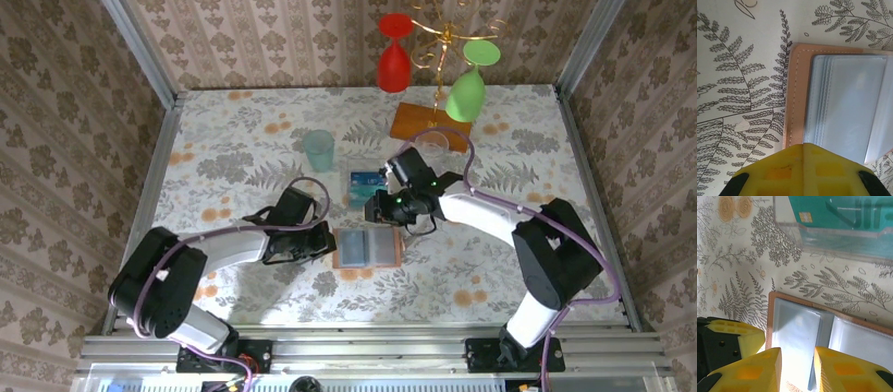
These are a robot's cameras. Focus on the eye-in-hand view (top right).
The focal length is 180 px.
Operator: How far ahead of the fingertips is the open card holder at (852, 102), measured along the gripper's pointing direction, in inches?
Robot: 1.1 inches
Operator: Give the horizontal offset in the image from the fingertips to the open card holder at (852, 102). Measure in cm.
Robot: right by 3.2 centimetres
